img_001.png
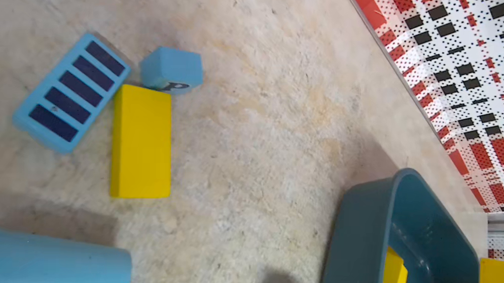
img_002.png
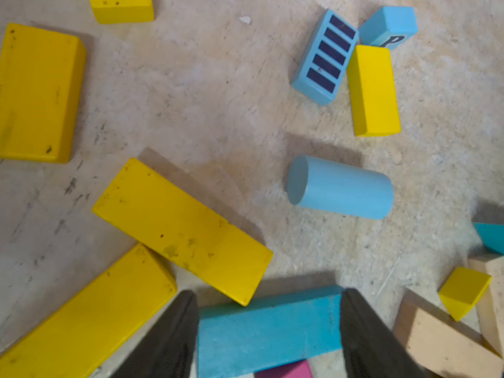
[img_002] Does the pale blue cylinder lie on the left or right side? right
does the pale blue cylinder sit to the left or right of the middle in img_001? left
